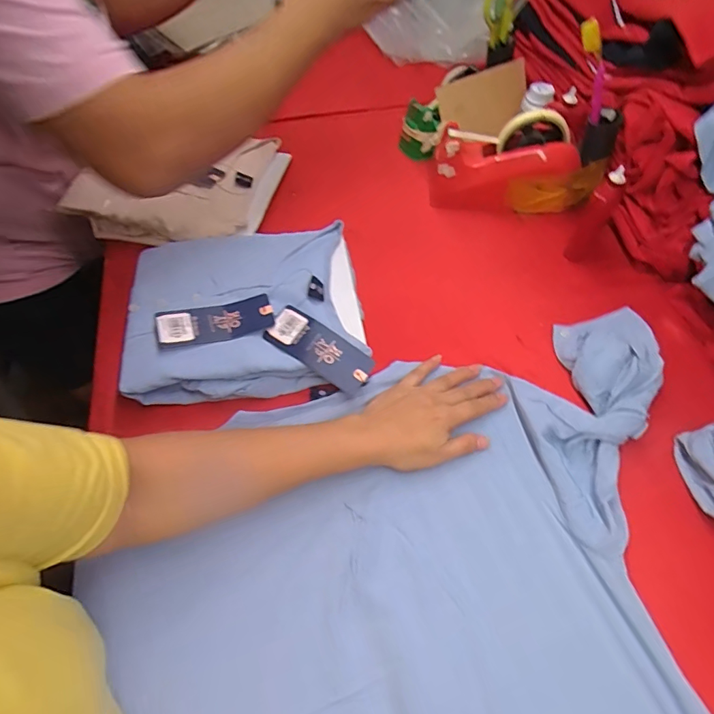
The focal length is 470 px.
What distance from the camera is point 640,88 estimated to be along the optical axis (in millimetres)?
578

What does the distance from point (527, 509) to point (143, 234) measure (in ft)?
1.822

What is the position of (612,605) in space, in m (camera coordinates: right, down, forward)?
(0.211, 0.205, 0.385)

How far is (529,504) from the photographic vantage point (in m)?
0.434

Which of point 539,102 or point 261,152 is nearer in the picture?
point 539,102

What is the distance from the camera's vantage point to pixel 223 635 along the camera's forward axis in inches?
15.25

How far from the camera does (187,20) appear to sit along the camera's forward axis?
77.2 centimetres

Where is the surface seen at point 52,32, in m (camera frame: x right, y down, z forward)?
(-0.263, -0.281, 0.404)

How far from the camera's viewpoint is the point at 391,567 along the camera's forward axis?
40.8 centimetres

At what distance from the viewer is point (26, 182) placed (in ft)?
1.954

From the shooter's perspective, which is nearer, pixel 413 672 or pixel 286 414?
pixel 413 672

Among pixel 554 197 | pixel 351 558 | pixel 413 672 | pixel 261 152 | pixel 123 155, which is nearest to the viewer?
pixel 413 672

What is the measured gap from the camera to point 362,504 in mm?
427

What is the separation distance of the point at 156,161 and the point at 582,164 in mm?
514

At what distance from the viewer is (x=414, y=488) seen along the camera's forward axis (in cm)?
43.7

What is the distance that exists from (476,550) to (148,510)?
0.275 m

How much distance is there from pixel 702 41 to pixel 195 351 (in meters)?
0.593

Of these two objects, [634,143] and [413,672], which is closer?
[413,672]

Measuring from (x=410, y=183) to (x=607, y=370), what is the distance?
16.11 inches

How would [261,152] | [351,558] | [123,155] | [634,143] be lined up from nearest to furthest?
[351,558]
[123,155]
[634,143]
[261,152]

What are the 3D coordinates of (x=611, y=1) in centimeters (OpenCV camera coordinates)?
(35.6, -49.8, 65.3)

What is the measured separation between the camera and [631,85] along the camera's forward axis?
0.586 metres

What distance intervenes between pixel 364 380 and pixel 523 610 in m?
0.245
